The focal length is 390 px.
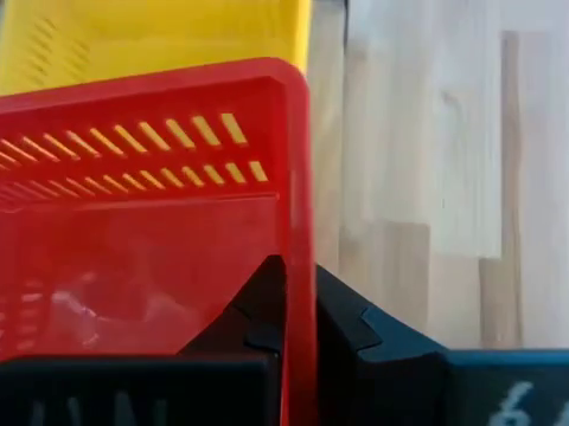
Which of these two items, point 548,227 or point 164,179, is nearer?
point 164,179

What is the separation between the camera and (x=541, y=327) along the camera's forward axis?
24.5 centimetres

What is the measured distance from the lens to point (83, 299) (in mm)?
177

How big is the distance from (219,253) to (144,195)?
44 mm

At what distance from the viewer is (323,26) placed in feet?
0.792

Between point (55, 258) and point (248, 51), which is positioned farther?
point (248, 51)

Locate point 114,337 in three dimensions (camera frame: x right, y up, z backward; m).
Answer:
(-0.079, -0.058, -0.173)

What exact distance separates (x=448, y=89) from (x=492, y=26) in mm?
53

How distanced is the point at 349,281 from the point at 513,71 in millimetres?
179

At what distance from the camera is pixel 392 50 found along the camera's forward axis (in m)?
0.277

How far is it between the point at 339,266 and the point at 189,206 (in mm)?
127

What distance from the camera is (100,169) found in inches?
5.61

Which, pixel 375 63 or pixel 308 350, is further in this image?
pixel 375 63

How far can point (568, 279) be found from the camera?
0.247 meters

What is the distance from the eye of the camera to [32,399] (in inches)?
1.28

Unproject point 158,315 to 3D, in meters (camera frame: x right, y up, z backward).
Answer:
(-0.058, -0.047, -0.171)

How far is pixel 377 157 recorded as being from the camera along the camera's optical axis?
270 mm
